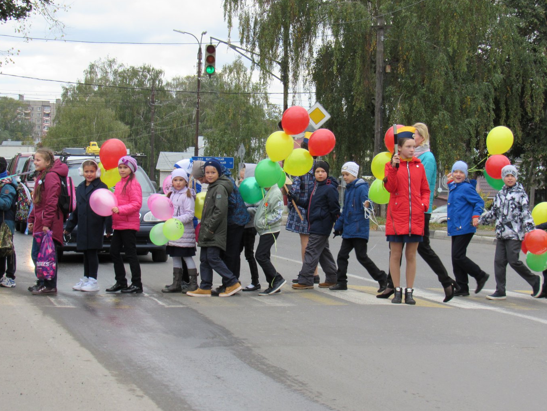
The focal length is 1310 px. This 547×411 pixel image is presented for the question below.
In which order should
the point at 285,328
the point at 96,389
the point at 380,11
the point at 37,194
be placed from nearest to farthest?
the point at 96,389, the point at 285,328, the point at 37,194, the point at 380,11

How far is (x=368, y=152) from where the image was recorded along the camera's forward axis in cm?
5910

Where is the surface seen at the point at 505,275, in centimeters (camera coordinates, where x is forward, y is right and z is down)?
(1680, 297, 89)

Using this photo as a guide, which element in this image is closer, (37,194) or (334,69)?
(37,194)

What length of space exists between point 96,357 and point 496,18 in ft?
143

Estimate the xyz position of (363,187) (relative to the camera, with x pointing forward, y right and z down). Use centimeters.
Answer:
(1746, 120, -25)

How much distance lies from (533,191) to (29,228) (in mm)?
60319

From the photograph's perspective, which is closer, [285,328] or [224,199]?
[285,328]

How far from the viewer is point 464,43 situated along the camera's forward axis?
49005 millimetres

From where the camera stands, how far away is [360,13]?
162ft

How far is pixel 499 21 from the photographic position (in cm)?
5196

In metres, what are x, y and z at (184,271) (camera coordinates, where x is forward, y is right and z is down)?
(17.79, -1.22, 0.89)

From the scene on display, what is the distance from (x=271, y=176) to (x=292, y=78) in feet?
123

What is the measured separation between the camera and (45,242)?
1595cm

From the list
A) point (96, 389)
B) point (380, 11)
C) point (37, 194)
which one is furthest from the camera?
point (380, 11)

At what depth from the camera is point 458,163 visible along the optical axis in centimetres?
1733

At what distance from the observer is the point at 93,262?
662 inches

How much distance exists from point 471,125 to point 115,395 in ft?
140

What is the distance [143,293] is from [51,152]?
2.19m

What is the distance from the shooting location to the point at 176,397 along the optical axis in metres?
8.71

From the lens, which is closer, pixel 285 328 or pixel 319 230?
pixel 285 328

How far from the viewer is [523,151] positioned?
64.2 metres

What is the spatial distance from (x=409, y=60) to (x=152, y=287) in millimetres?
33219
